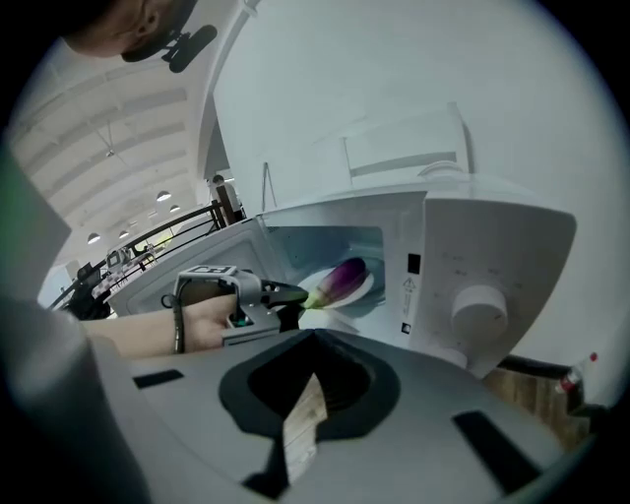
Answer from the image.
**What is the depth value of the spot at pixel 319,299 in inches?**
10.3

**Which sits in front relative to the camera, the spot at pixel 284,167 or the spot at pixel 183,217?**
spot at pixel 284,167

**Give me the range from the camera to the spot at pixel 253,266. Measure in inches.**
12.6

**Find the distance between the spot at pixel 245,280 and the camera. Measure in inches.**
6.9

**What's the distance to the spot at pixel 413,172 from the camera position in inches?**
11.8

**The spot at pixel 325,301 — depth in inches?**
10.2

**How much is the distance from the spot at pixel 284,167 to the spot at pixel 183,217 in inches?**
83.8

